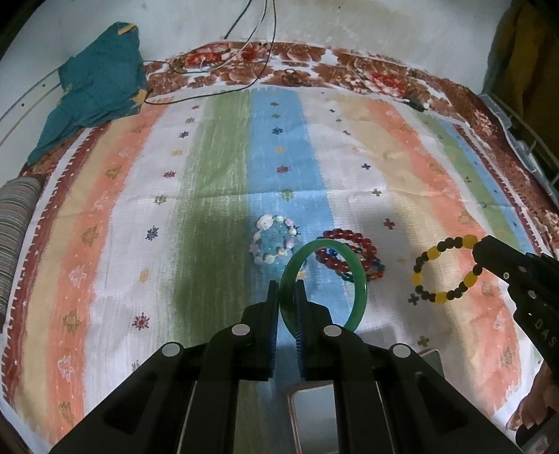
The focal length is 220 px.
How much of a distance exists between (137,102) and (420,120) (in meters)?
0.861

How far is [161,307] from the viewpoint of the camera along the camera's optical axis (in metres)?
0.216

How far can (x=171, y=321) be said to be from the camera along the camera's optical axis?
8.24 inches

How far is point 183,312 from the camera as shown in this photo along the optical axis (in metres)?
0.217

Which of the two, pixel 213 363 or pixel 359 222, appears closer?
pixel 213 363

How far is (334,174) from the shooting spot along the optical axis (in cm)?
35.1

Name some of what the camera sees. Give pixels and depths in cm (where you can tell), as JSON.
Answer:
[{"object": "teal cloth", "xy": [96, 88]}, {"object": "green bangle", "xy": [360, 285]}, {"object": "striped roll", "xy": [12, 241]}, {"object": "striped blanket", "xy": [391, 157], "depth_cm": 39.6}, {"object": "shiny open box", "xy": [313, 419], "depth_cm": 15.9}, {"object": "beaded bracelet", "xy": [425, 256]}]

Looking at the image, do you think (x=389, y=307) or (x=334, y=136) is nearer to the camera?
(x=389, y=307)

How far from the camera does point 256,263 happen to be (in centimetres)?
26.1

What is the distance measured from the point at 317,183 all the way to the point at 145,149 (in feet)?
1.123

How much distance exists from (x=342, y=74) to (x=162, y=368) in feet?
2.774

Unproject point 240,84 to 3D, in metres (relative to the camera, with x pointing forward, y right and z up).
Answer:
(0.550, -0.116, 0.413)

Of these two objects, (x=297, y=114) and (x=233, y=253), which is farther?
(x=297, y=114)

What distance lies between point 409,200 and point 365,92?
0.469 m

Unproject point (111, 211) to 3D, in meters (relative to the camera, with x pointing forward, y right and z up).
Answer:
(0.285, -0.269, 0.026)

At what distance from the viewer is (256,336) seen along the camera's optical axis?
77 mm

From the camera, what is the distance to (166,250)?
257 mm

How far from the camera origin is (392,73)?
0.653m
